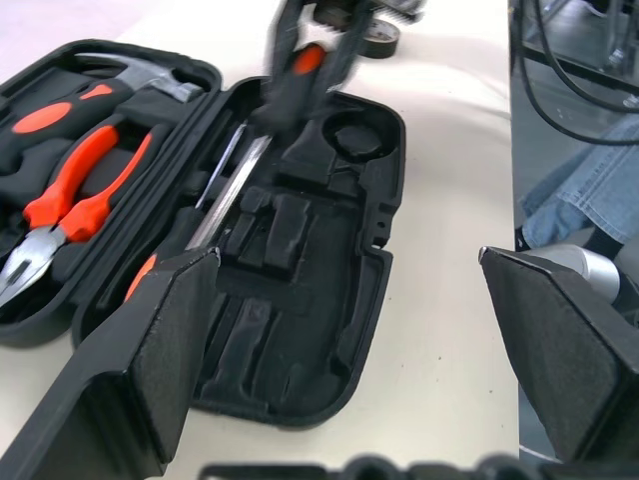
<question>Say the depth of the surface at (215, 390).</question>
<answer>Approximately 17.4cm.</answer>
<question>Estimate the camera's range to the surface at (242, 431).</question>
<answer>Looks like 18.6cm.</answer>
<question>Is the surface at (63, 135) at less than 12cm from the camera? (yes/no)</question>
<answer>no</answer>
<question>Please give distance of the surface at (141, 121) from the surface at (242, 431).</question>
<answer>Straight line: 21.7cm.</answer>
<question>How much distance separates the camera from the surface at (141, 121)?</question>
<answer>Approximately 27.7cm.</answer>
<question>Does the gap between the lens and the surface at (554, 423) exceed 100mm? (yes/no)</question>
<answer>no</answer>
